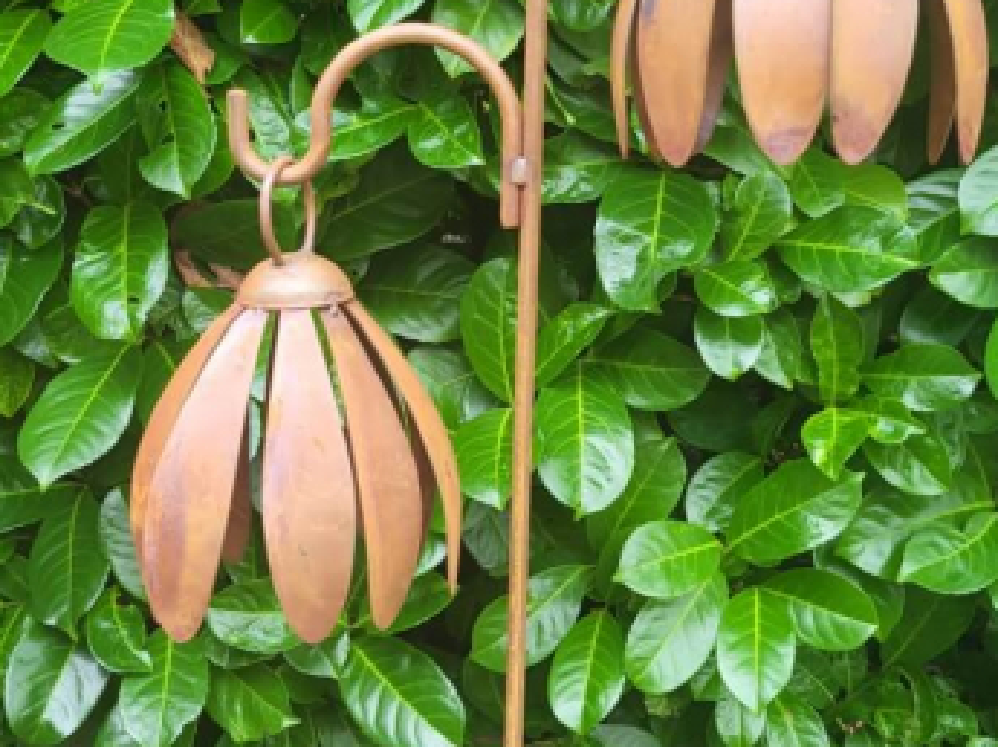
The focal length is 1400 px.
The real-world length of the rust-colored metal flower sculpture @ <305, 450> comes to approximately twenty-seven centimetres.
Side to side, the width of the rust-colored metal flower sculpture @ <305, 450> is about eighteen centimetres.
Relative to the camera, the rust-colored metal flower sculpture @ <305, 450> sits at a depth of seventy-nine centimetres.
